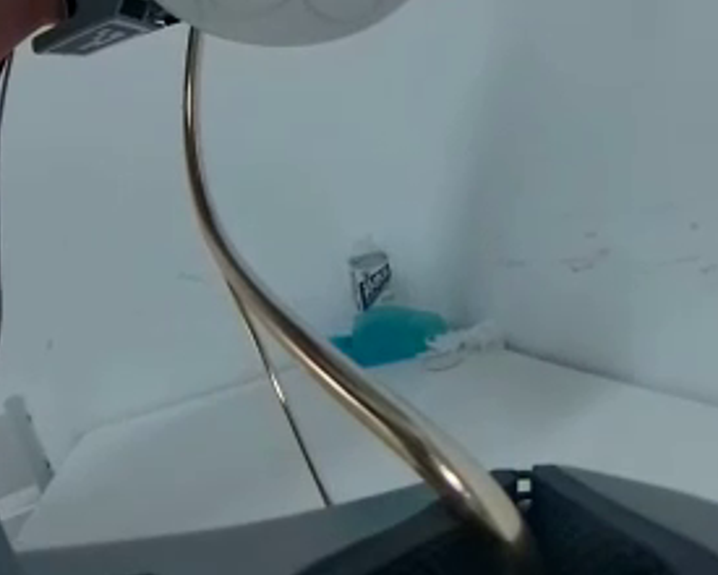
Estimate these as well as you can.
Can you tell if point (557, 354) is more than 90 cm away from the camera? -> no
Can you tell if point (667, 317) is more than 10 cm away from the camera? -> yes
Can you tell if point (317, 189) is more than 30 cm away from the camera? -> yes
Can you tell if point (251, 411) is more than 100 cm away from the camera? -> no
